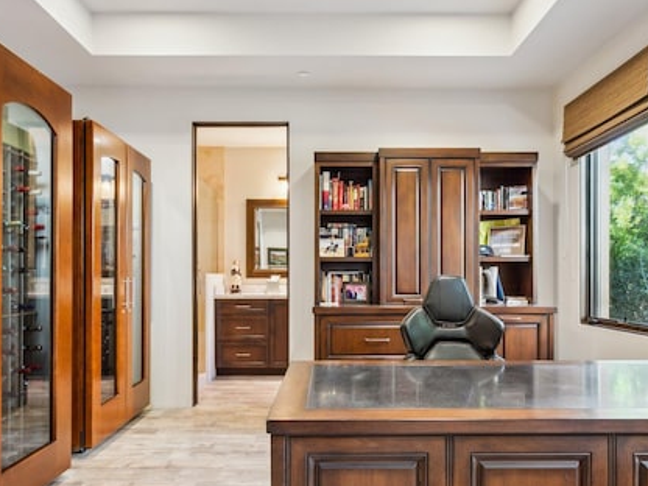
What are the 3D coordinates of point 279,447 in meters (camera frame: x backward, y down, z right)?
(-1.42, 0.54, -0.12)

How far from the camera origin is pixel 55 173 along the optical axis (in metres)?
3.06

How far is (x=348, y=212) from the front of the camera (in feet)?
14.9

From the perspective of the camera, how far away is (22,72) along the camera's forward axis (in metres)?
2.74

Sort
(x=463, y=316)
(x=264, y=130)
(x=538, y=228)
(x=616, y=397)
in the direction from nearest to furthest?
(x=616, y=397) < (x=463, y=316) < (x=538, y=228) < (x=264, y=130)

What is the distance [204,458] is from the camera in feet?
11.2

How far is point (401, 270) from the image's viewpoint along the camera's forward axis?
14.4 feet

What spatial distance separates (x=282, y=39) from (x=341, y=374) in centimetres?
289

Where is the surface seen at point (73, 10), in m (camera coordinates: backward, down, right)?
(-3.88, -1.57, -1.70)

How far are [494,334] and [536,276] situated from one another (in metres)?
2.22

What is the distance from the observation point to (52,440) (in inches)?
116

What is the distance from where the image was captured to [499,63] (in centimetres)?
429

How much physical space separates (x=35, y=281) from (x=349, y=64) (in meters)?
2.69

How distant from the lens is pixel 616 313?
390cm

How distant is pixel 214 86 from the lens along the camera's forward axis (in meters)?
4.82

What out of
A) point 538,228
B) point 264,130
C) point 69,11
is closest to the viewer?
point 69,11

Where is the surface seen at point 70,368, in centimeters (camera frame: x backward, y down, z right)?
(-319, 73, -147)

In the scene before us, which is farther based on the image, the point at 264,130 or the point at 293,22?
the point at 264,130

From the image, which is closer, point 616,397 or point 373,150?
point 616,397

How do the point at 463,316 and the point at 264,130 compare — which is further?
the point at 264,130

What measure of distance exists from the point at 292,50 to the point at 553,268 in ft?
9.25

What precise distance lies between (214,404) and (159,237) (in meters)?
1.56

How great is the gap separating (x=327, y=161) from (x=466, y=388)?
3040 millimetres
